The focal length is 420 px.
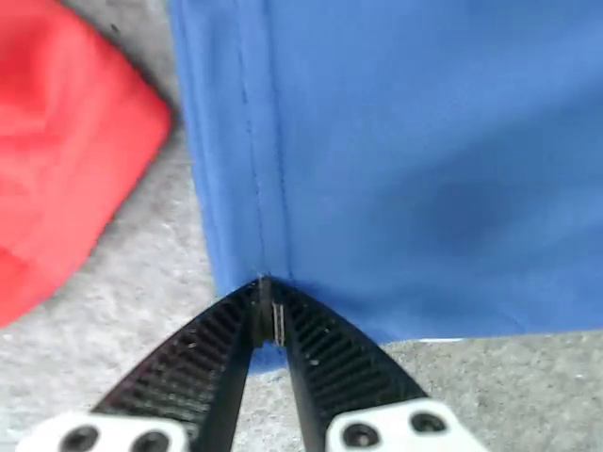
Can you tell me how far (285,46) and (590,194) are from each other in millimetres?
88

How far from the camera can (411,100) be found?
106mm

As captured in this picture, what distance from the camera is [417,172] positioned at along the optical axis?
0.371 feet

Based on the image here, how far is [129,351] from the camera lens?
0.150m

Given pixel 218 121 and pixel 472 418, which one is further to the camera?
pixel 472 418

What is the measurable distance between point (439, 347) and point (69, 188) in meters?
0.130

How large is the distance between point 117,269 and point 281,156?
0.066 meters

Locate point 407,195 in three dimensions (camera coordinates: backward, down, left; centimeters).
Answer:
(-11.6, -0.9, -2.9)

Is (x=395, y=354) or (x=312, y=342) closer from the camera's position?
(x=312, y=342)

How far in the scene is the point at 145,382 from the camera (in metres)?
0.086

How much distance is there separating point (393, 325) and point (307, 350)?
4.4 centimetres

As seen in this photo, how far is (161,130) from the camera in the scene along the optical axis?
0.106 m

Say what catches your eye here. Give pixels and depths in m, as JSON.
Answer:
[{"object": "crumpled red shirt", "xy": [66, 141], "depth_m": 0.107}, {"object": "blue shirt", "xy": [424, 141], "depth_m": 0.110}]

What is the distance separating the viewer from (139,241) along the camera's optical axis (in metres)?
0.132

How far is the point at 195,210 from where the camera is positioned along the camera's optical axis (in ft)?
0.421

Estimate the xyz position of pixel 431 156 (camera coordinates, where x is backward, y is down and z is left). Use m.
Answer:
(-0.111, -0.019, -0.034)

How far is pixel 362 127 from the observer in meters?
0.109
